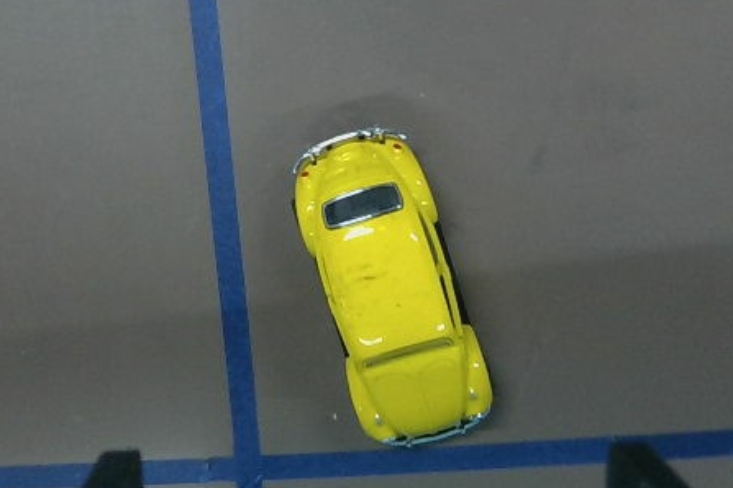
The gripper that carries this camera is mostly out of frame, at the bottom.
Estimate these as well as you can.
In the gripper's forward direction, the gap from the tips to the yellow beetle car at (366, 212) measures 9 centimeters.
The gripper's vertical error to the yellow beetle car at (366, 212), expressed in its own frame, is 4 centimeters up.
